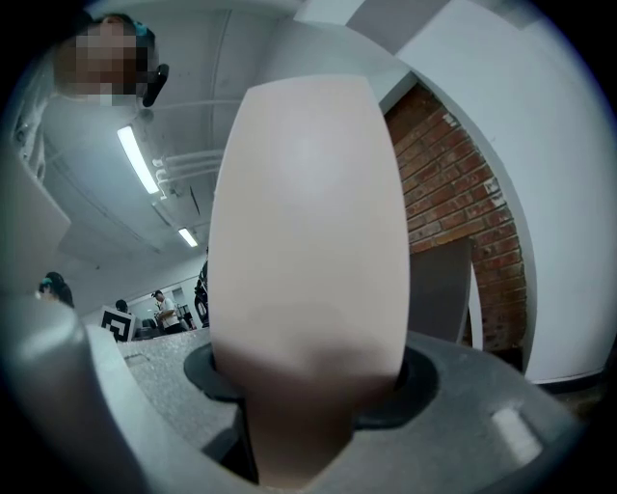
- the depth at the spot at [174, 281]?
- It's roughly 11.5 ft from the lens.
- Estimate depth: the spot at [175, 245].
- Maybe 11.8 ft.
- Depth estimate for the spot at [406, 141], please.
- I'd say 1.7 ft.
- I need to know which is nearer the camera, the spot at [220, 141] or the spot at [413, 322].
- The spot at [413, 322] is the nearer one.
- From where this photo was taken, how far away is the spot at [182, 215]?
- Looks like 8.3 ft.
